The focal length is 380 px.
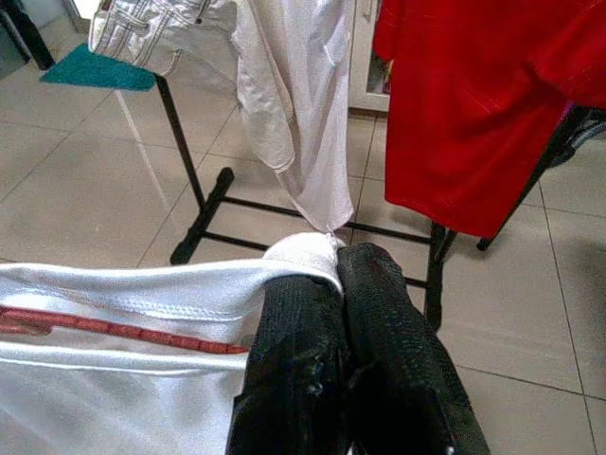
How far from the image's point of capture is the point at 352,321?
67 millimetres

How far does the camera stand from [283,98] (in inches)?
25.36

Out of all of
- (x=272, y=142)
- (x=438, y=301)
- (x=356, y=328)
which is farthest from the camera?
(x=438, y=301)

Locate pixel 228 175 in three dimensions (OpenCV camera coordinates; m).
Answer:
(-0.227, -0.150, 1.161)

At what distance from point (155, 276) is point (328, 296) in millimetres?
44

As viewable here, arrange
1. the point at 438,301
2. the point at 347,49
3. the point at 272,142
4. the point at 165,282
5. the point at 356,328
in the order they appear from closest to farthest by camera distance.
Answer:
the point at 356,328, the point at 165,282, the point at 347,49, the point at 272,142, the point at 438,301

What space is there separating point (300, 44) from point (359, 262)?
590 mm

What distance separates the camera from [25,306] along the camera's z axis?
115 mm

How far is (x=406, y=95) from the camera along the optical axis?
0.691 m

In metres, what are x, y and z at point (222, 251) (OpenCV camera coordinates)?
(-0.212, 0.071, 1.012)

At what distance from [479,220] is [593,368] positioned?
45.4 centimetres

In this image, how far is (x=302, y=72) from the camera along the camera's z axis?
617 mm

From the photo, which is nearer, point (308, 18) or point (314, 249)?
point (314, 249)

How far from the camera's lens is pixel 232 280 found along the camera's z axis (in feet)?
0.270

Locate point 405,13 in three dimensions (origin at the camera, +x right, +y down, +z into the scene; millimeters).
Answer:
(168, -345, 616)

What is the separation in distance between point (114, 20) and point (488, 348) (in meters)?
0.955

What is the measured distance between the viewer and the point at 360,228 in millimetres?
1058

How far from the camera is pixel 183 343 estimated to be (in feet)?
0.329

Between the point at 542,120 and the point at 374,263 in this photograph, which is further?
the point at 542,120

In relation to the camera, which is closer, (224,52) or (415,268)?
(224,52)

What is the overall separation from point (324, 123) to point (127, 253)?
26.27 inches

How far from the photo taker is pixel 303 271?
0.255ft

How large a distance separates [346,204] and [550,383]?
0.601m
